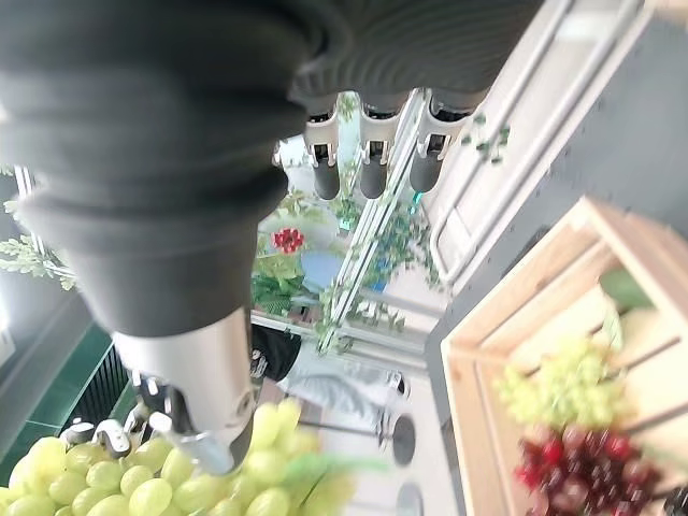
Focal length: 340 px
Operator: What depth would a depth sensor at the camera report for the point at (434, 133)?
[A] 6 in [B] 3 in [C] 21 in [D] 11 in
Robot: A
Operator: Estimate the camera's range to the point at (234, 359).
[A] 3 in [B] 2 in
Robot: A
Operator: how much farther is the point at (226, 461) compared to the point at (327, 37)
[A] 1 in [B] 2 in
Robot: A
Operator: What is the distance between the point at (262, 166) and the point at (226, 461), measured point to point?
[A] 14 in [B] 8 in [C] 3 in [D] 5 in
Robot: C
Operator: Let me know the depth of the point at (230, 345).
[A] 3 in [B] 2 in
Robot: A
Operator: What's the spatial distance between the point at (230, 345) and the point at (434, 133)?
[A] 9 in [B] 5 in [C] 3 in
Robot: B
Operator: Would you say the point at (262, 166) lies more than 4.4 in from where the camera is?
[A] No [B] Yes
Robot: A
